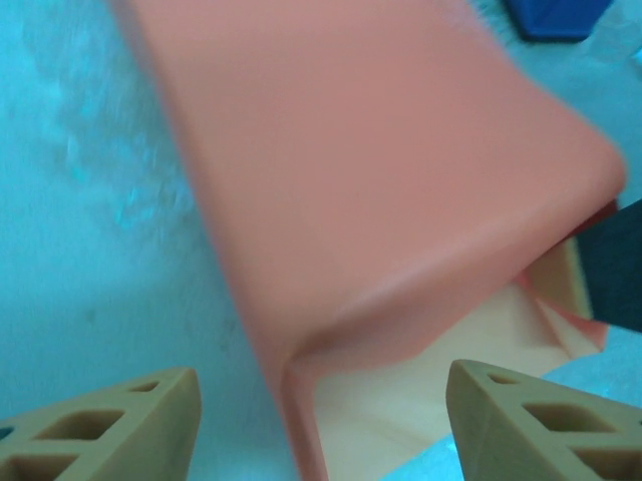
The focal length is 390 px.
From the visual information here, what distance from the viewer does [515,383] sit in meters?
0.077

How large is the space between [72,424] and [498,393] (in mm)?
79

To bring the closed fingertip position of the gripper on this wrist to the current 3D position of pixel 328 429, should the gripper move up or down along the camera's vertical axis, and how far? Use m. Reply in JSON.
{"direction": "down", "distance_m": 0.049}

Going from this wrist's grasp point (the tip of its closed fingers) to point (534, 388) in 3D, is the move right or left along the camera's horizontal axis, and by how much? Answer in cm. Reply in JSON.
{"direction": "right", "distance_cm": 4.1}

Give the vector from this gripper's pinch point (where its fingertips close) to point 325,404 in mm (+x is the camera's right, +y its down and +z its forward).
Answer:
(3, 39, 78)

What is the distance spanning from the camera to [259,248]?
11.7 centimetres

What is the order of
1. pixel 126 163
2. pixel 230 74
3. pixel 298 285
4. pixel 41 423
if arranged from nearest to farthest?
pixel 41 423
pixel 298 285
pixel 230 74
pixel 126 163

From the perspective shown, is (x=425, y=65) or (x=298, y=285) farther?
(x=425, y=65)

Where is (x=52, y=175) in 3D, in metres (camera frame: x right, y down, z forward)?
(-0.128, -0.030, 0.187)

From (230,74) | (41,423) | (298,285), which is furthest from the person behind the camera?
(230,74)

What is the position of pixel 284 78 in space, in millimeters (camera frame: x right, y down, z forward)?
(-12, -59, 143)

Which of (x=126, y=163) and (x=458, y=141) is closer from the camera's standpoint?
(x=458, y=141)

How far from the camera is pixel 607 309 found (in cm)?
15.8

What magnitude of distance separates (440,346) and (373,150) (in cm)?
10.9

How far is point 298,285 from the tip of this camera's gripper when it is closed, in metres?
0.029

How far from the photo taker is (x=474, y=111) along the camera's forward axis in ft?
0.495

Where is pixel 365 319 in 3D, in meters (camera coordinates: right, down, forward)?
(0.015, 0.024, 0.118)

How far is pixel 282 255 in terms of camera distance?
4.59 inches

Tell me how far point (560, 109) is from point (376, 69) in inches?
3.04

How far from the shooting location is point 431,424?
7.02 inches

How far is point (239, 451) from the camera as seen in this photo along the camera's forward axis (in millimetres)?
161

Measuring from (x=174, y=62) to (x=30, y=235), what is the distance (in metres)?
0.107

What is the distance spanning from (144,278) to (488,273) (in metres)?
0.146

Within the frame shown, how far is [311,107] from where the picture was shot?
0.140 meters

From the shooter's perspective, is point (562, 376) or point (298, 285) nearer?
point (298, 285)

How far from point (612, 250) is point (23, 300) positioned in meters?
0.244

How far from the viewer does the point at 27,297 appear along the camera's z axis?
16.6cm
